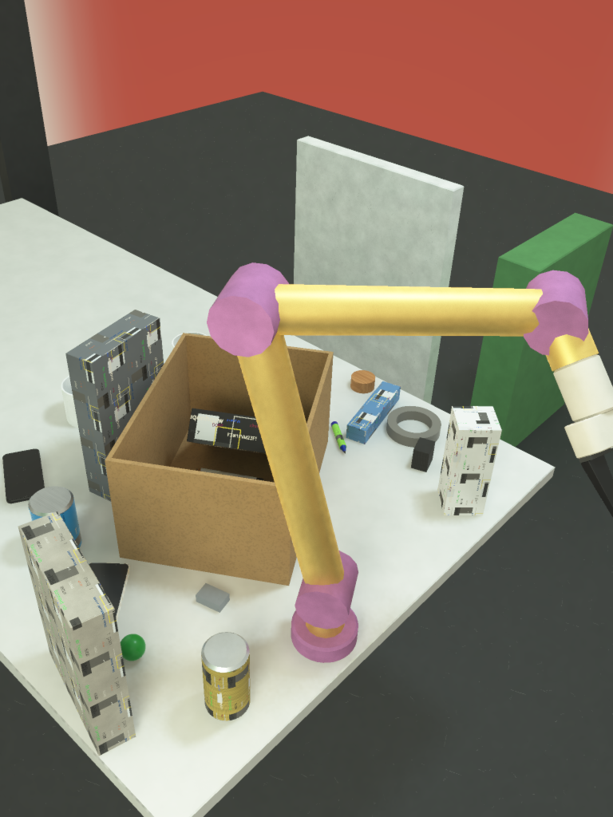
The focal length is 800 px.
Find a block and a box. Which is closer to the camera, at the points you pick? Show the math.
Block: at (212, 597), depth ≈ 130.3 cm
Box: at (373, 412), depth ≈ 169.3 cm
Comparison: 130.3 < 169.3
Answer: block
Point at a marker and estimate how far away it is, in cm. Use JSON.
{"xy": [338, 436], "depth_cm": 165.8}
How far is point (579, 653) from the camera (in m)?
2.35
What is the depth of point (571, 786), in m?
2.02
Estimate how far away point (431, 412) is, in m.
1.72
